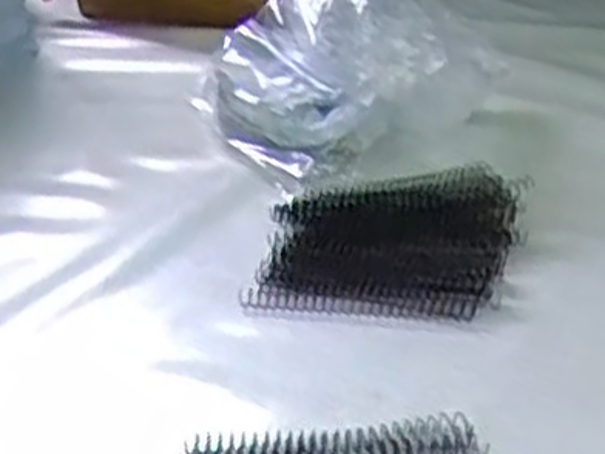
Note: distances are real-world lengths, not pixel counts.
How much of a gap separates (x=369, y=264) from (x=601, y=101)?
0.37m

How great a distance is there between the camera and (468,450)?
21.94 inches

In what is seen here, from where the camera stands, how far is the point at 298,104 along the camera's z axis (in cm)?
89.0

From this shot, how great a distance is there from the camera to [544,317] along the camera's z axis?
2.177 feet

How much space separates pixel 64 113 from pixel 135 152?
0.18 metres

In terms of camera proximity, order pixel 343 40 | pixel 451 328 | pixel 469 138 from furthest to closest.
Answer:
pixel 469 138, pixel 343 40, pixel 451 328

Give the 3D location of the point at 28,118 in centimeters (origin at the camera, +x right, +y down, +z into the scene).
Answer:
(-28.7, -11.4, 115.5)

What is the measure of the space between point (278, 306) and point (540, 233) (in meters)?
0.20

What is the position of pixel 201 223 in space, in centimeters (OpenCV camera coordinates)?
(-7.7, -0.3, 83.3)

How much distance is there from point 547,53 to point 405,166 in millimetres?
301

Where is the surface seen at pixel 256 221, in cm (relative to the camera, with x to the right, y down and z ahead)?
(-3.4, -0.4, 82.1)

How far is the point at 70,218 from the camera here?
891 mm

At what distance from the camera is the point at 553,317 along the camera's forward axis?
0.66 meters

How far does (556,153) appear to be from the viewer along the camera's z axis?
92.0 cm

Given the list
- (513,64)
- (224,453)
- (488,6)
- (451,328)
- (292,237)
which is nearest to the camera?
(224,453)

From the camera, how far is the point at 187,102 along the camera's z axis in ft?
3.49

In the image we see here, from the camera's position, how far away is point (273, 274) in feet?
2.42

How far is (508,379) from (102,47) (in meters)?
0.80

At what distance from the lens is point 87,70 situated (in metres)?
1.21

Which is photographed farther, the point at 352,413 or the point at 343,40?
the point at 343,40

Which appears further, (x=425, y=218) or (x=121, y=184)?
(x=121, y=184)

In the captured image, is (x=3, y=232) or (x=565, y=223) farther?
(x=3, y=232)

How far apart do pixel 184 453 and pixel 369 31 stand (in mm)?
401
